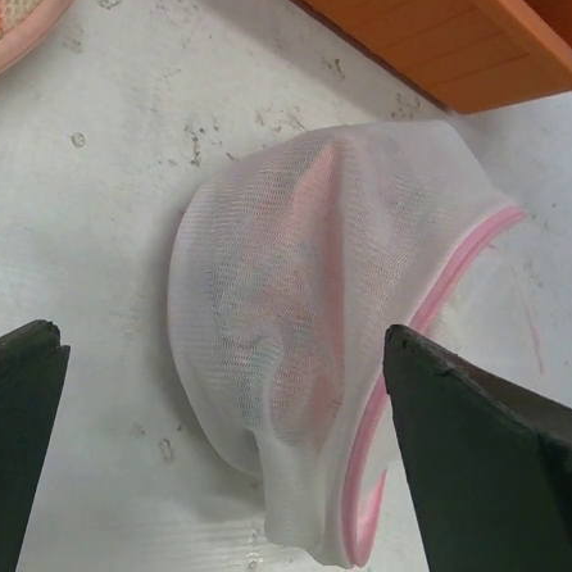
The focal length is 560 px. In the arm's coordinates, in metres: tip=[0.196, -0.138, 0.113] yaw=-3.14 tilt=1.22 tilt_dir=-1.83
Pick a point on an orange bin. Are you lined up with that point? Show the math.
Orange bin: pixel (496, 45)
Going straight down, the gripper lands at: (83, 361)
Offset right in the picture ~ 0.197 m
Offset up in the picture ~ 0.187 m
Picture right, in the arm's axes = (cos(yaw), sin(yaw)) = (cos(-3.14), sin(-3.14)) = (-1.000, -0.002)
Picture up, in the arm's axes = (-sin(yaw), cos(yaw)) = (0.002, -1.000)
Move = offset right * picture right + offset up * picture up = 0.197 * (-1.000, -0.002) + 0.187 * (0.002, -1.000) = (-0.197, -0.187) m
Target = tip + move = (0.196, -0.138) + (-0.197, -0.187) = (-0.001, -0.325) m
Length of the move = sqrt((-0.197)**2 + (-0.187)**2) = 0.272 m
Lined up (within 0.02 m)? 0.272 >= 0.02, so no
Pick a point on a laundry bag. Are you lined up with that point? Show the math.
Laundry bag: pixel (335, 232)
Going straight down, the gripper lands at: (83, 361)
Offset right in the picture ~ 0.065 m
Offset up in the picture ~ 0.047 m
Picture right, in the arm's axes = (cos(yaw), sin(yaw)) = (cos(-3.14), sin(-3.14)) = (-1.000, -0.002)
Picture up, in the arm's axes = (-sin(yaw), cos(yaw)) = (0.002, -1.000)
Move = offset right * picture right + offset up * picture up = 0.065 * (-1.000, -0.002) + 0.047 * (0.002, -1.000) = (-0.065, -0.047) m
Target = tip + move = (0.196, -0.138) + (-0.065, -0.047) = (0.131, -0.185) m
Length of the move = sqrt((-0.065)**2 + (-0.047)**2) = 0.080 m
Lined up (within 0.02 m)? 0.080 >= 0.02, so no
